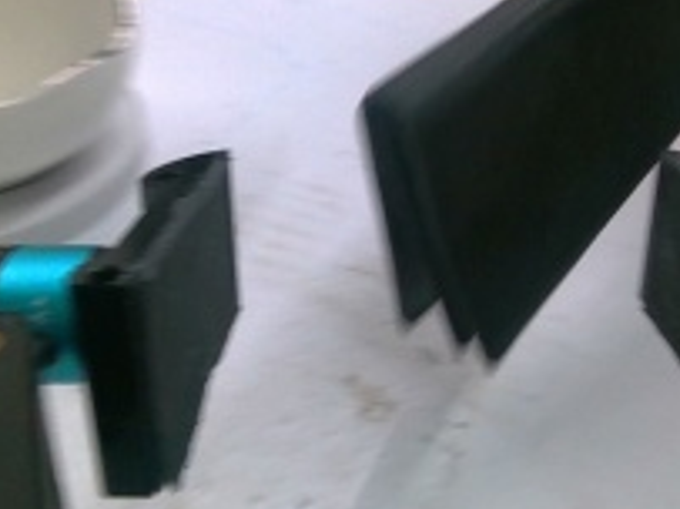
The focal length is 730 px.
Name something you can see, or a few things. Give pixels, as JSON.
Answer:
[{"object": "wallet", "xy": [574, 149]}]

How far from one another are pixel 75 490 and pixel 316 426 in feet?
0.244

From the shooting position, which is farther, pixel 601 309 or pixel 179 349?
pixel 601 309

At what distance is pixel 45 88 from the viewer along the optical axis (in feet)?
0.825

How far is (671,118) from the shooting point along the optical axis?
0.241 meters

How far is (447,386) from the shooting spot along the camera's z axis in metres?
0.262

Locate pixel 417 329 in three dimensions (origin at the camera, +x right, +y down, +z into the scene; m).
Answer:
(0.030, 0.028, 0.281)

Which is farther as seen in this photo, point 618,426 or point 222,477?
point 618,426

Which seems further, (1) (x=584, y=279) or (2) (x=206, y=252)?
(1) (x=584, y=279)

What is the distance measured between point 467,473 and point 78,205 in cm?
18.2

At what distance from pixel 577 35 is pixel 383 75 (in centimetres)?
24.2

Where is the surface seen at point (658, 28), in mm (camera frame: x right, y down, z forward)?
(102, -72, 222)

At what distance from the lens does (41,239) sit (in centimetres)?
29.0

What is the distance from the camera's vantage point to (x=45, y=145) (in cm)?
27.1

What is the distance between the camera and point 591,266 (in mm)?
319

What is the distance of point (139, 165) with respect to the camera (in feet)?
1.083

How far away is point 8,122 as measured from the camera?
0.826 feet

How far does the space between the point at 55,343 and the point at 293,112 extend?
12.52 inches
